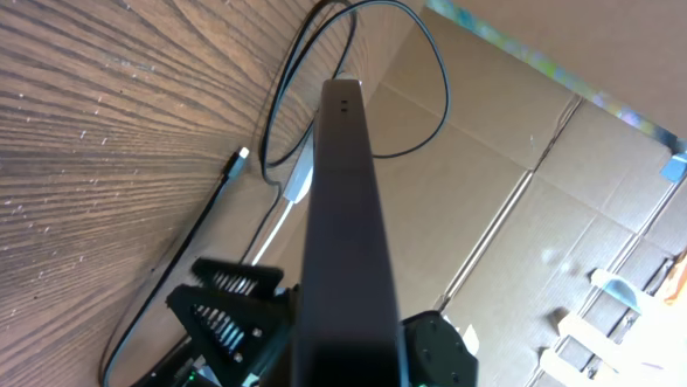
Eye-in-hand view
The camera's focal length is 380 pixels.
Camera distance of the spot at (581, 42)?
About 0.752 m.
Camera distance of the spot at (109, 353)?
About 0.288 m.
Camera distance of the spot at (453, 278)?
About 0.993 m.
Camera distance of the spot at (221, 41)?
About 0.201 m.
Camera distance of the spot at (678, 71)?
About 0.679 m.
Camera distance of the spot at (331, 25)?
About 0.352 m.
